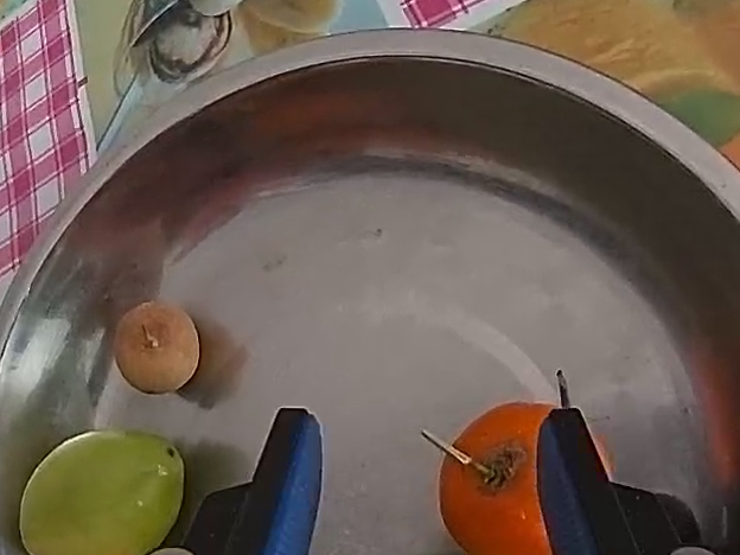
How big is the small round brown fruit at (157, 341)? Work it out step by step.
Real span ≈ 2.6 cm
Opposite edges: (157, 301), (157, 394)
Span in the image = 394 - 301 = 93 px
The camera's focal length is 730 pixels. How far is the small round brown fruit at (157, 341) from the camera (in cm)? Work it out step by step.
Depth = focal length * real span / span in the image = 730 * 2.6 / 93 = 20.4 cm
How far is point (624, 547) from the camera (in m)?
0.076
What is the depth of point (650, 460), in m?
0.161
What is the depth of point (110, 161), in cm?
19.4
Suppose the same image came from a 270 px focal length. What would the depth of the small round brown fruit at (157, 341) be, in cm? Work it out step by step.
Depth = focal length * real span / span in the image = 270 * 2.6 / 93 = 7.5 cm
